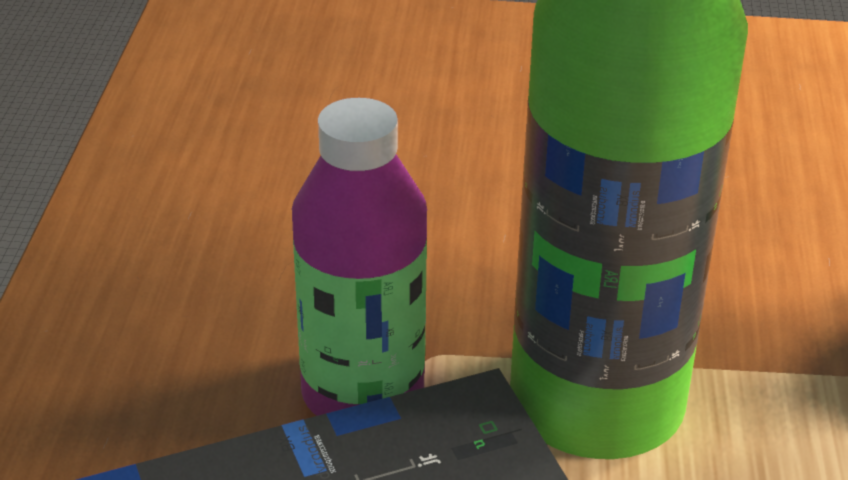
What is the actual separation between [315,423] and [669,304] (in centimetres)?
14.8

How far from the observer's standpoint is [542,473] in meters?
0.591

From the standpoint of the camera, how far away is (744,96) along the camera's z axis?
2.777 ft

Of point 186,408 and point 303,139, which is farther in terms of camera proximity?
point 303,139

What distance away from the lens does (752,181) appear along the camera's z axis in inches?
30.85

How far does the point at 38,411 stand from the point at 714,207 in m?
0.296

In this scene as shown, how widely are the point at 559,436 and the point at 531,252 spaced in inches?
3.42

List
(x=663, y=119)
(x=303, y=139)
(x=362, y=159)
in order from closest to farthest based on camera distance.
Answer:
1. (x=663, y=119)
2. (x=362, y=159)
3. (x=303, y=139)

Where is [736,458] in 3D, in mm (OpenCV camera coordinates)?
(129, 90, 630)

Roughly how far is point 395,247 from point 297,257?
43 mm

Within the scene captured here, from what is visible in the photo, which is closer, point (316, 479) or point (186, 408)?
point (316, 479)

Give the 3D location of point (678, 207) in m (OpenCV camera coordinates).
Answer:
(0.092, -0.012, 0.552)

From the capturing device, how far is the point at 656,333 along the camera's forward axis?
58.9 centimetres

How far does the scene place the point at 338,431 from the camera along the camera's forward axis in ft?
1.992

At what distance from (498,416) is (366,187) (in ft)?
0.366

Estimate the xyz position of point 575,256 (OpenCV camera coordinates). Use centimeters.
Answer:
(5.7, 0.6, 56.9)

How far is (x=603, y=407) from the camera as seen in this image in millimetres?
610

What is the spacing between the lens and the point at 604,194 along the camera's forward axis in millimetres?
546

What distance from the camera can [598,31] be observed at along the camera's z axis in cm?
51.4

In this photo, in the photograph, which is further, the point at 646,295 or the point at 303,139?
the point at 303,139

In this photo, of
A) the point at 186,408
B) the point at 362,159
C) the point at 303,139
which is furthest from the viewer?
the point at 303,139

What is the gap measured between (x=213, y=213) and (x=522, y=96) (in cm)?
19.3

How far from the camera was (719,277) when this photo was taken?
2.371 ft
